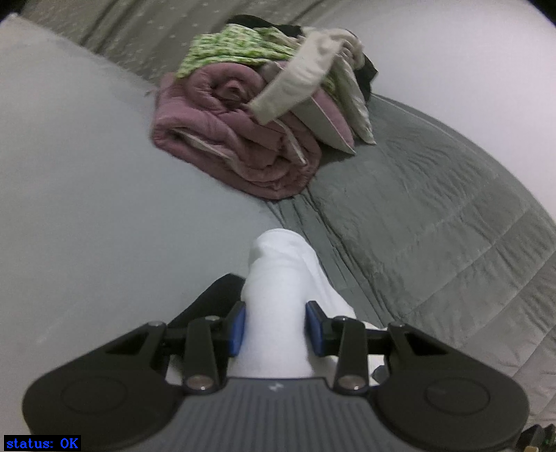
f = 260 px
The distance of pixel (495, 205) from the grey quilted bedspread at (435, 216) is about 18.8 centimetres.
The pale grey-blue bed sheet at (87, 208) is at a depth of 27.0 centimetres.
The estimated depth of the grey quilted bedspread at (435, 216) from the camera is 58.3 centimetres.
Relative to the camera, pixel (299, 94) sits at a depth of 57.1 centimetres.
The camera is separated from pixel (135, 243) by 30.3 centimetres.
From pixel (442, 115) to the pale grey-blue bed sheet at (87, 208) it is 106.5 centimetres.
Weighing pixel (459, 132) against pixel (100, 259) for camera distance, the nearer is pixel (100, 259).
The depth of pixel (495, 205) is 49.5 centimetres.
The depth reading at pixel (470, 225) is 52.0 centimetres.
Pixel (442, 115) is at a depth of 72.8 centimetres.
